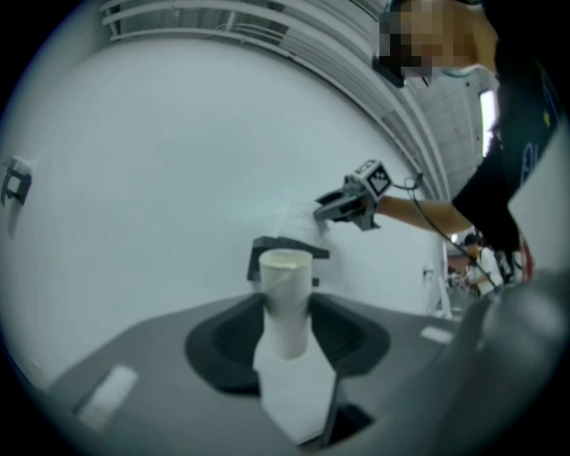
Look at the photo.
**Tell me the distance from the camera to the surface at (x=323, y=186).**
0.474 m.

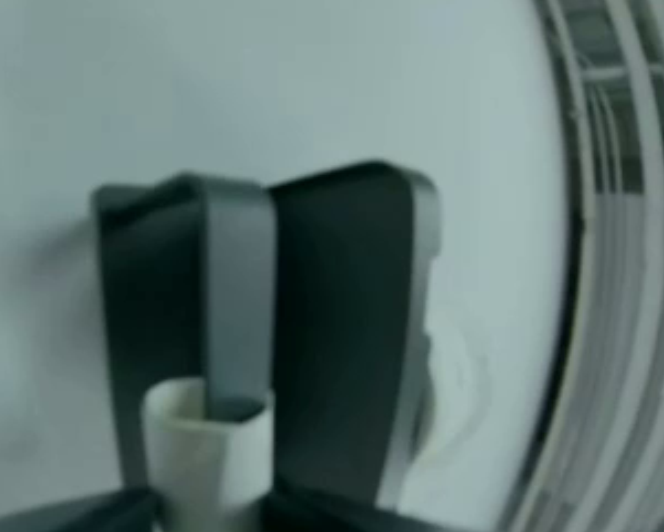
**Tell me the distance from the camera to the surface at (x=62, y=217).**
0.104 m.

